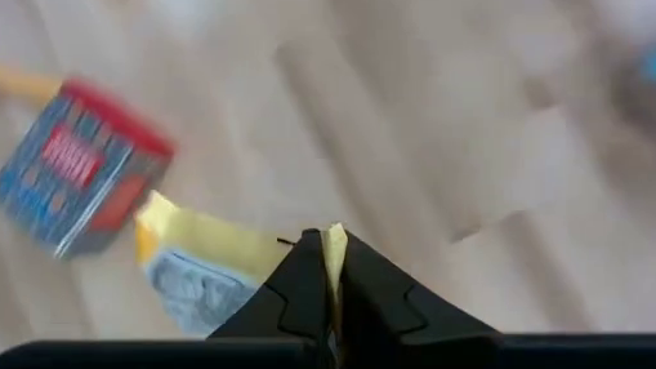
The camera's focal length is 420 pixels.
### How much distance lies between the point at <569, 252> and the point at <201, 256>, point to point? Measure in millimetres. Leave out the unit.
207

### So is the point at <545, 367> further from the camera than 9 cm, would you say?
no

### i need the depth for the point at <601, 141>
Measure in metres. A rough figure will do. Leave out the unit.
0.24

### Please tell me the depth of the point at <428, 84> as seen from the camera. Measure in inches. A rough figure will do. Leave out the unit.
10

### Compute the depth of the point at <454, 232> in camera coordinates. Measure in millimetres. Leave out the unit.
246

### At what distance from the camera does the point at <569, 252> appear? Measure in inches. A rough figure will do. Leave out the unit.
9

